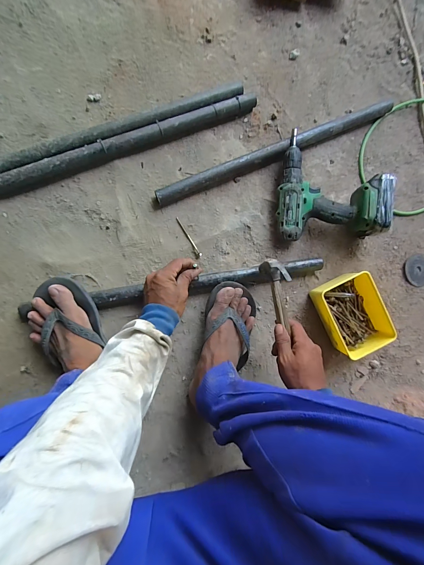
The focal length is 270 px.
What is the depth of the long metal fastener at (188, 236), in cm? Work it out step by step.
Opposite edges: (177, 217), (199, 258)
Actual size ≈ 9.7 cm
Apparent size = √((199 - 177)² + (258 - 217)²) = 47 px
Depth = focal length × actual size / apparent size = 270 × 9.7 / 47 = 55.7 cm
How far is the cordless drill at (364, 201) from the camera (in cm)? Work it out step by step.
Opposite edges: (278, 186), (395, 186)
Actual size ≈ 24.5 cm
Apparent size = 395 - 278 = 117 px
Depth = focal length × actual size / apparent size = 270 × 24.5 / 117 = 56.5 cm
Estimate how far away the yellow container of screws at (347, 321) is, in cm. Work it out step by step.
Opposite edges: (337, 277), (373, 353)
Actual size ≈ 17.7 cm
Apparent size = √((373 - 337)² + (353 - 277)²) = 84 px
Depth = focal length × actual size / apparent size = 270 × 17.7 / 84 = 56.9 cm
